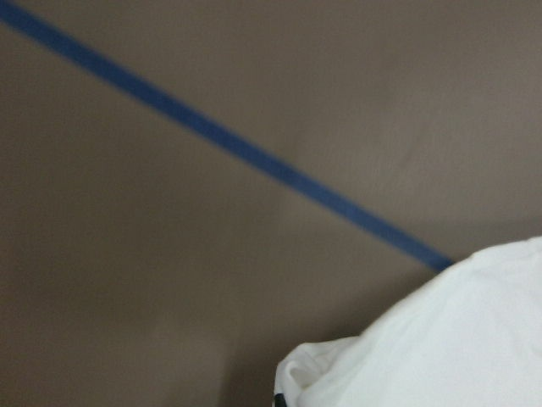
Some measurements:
I need to know: is the spot at (76,341) over 14 inches from the camera?
No.
how far away is the spot at (289,358) from the camera in this shot
(Unit: inches) Leave out the unit.
7.3
The spot at (76,341) is how far from the spot at (177,229) in inches? Leave out the unit.
2.6
please estimate depth for the spot at (493,220)
(Unit: inches) Leave out the unit.
9.0
Which one is closer to the lens, the spot at (398,47) or the spot at (179,136), in this image?
spot at (179,136)
Distance of the spot at (276,183) from the lens in inches? Leave out the unit.
7.9
